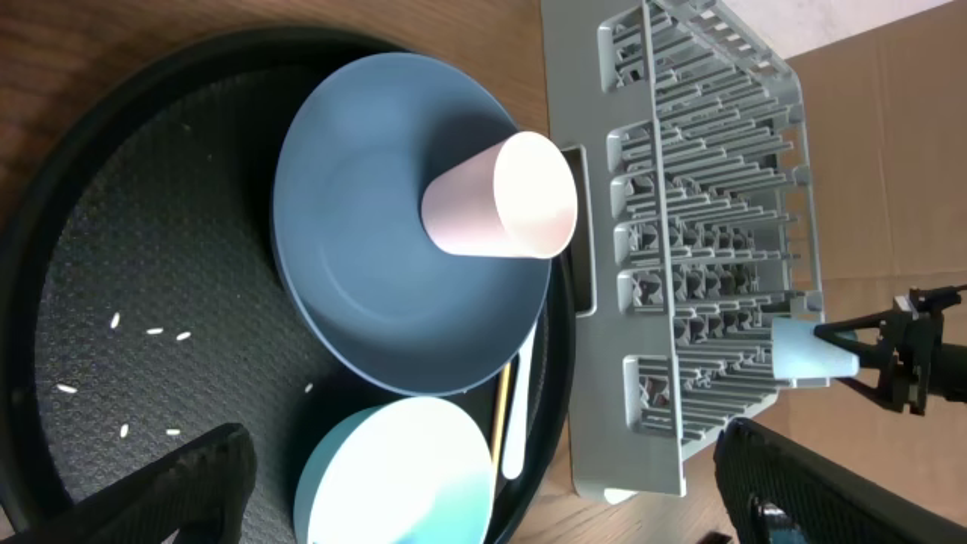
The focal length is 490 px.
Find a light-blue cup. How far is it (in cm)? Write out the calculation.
Pixel: (398, 473)
Endpoints: (304, 470), (491, 470)
Size in pixels = 491 - 304 = 187 px
Real size: about 11.2 cm
Distance from the camera = focal length * real size / size in pixels = 490 * 11.2 / 187 = 29.3 cm
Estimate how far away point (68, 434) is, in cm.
20.4
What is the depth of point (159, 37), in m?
0.241
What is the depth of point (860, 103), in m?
0.825
